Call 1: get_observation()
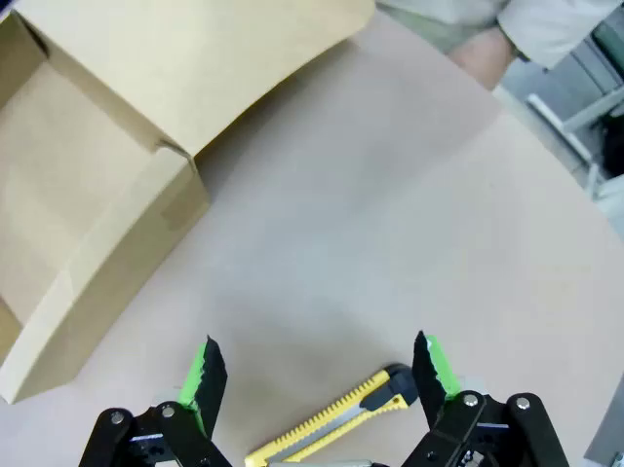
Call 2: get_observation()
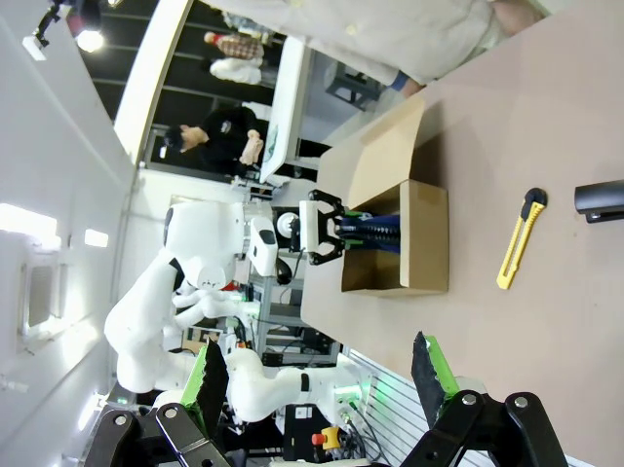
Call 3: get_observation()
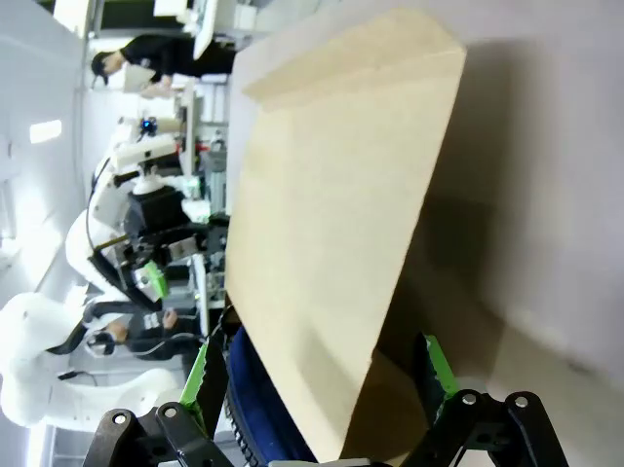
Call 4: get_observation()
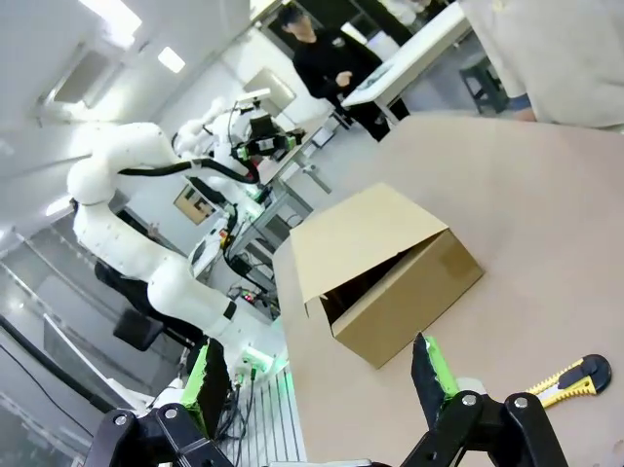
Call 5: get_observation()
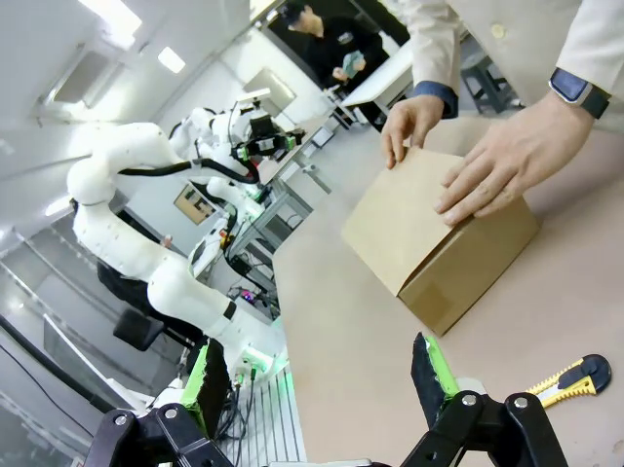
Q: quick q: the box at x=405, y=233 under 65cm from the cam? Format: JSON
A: {"estimate": true}
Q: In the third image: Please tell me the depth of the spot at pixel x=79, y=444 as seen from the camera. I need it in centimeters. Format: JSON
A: {"estimate_cm": 252.3}
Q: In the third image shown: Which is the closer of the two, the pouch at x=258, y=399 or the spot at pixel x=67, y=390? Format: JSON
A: {"estimate": "pouch at x=258, y=399"}
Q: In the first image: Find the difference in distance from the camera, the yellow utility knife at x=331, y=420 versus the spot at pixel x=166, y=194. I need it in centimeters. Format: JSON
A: {"estimate_cm": 6.2}
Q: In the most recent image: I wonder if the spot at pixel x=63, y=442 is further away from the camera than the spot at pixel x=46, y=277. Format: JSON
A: {"estimate": false}
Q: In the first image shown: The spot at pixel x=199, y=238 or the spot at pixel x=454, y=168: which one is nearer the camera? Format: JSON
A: {"estimate": "spot at pixel x=199, y=238"}
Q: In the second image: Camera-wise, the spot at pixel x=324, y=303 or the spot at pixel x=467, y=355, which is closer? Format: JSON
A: {"estimate": "spot at pixel x=467, y=355"}
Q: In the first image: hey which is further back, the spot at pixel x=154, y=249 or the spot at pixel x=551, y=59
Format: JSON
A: {"estimate": "spot at pixel x=551, y=59"}
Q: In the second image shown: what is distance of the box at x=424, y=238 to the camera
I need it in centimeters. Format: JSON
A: {"estimate_cm": 56.9}
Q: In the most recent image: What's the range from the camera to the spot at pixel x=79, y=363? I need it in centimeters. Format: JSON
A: {"estimate_cm": 73.8}
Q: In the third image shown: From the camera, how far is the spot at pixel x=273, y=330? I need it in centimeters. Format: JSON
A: {"estimate_cm": 20.8}
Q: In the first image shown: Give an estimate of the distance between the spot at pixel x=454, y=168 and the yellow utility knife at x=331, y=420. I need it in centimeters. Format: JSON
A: {"estimate_cm": 23.2}
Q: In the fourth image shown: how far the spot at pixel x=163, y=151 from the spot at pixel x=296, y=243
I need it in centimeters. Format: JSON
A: {"estimate_cm": 47.8}
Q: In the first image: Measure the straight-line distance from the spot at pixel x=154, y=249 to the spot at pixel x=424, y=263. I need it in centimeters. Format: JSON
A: {"estimate_cm": 20.1}
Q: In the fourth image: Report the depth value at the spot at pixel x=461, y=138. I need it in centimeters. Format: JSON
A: {"estimate_cm": 66.2}
